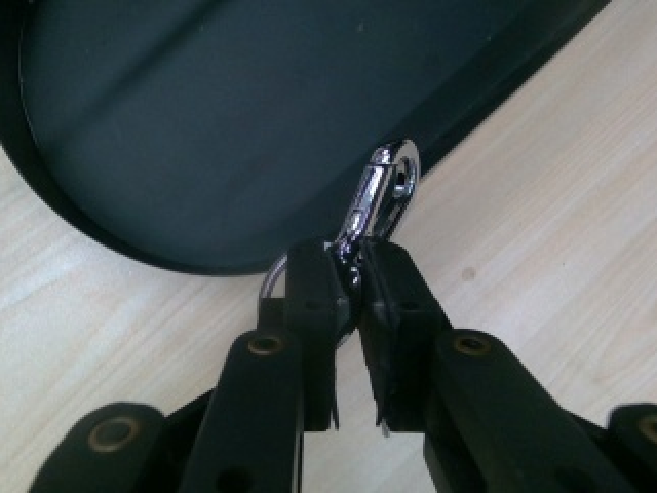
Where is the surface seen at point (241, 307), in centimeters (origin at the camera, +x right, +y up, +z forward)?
(-3.5, -2.4, 17.7)

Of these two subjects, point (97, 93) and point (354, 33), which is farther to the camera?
point (354, 33)

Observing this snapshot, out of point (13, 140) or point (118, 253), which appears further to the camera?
point (118, 253)

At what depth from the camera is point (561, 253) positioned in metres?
0.212

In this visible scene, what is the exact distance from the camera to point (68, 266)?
162mm

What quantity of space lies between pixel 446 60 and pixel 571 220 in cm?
9.4

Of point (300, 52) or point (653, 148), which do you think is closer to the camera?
point (300, 52)

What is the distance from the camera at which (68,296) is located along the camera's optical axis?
0.162 metres

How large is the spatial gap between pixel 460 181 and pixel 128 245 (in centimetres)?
14.2

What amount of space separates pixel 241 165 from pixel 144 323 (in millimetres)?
73

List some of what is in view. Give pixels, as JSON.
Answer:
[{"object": "small silver metal snap hook", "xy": [378, 200]}]

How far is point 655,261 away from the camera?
0.225m

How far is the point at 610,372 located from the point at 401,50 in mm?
179

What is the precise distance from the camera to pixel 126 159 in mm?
167

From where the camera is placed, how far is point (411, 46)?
0.194m

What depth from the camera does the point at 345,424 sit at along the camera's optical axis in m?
0.188

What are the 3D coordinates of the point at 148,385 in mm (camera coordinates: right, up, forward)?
(-70, -54, 169)

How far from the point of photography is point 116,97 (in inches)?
6.50
